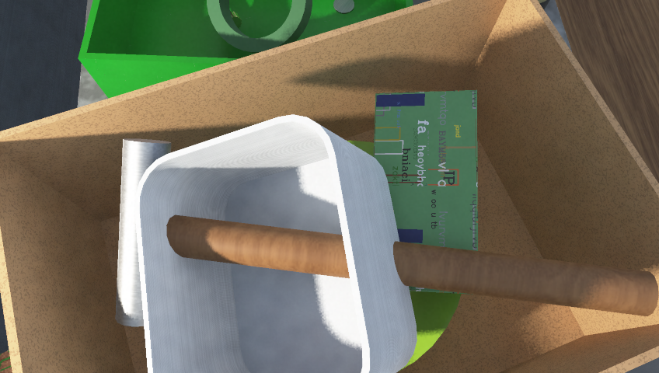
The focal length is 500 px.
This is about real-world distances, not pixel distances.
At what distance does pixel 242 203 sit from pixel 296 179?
0.144 feet

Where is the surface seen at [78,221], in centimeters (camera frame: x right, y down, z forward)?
(-20.6, 2.9, 40.8)

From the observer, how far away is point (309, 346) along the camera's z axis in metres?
0.30

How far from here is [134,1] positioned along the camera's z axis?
545 mm

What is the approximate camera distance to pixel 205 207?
32.5 cm

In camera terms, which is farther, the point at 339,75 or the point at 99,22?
the point at 99,22

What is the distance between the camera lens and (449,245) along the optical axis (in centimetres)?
29.3

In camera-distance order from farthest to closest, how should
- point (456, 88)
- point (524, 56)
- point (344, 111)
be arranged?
point (456, 88) > point (344, 111) > point (524, 56)

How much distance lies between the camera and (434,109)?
31.2 centimetres

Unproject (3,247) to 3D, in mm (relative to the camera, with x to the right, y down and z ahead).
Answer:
(-185, 35, 282)

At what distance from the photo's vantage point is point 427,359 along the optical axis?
42.2cm

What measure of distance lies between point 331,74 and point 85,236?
0.794 feet

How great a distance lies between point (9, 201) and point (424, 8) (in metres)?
0.30

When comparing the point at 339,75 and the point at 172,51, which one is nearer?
the point at 339,75

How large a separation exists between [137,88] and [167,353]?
304 mm

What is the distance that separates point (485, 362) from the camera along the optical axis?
0.42 metres

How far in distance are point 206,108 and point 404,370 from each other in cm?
26.7

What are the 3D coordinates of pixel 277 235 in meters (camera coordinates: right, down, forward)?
(-0.030, 0.028, 0.284)

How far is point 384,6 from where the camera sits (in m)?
0.56

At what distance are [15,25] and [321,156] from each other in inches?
30.41

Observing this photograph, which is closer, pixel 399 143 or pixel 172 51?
pixel 399 143

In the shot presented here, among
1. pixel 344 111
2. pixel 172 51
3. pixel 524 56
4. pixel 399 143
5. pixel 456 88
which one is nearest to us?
pixel 399 143

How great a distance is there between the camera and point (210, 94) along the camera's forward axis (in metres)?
0.34
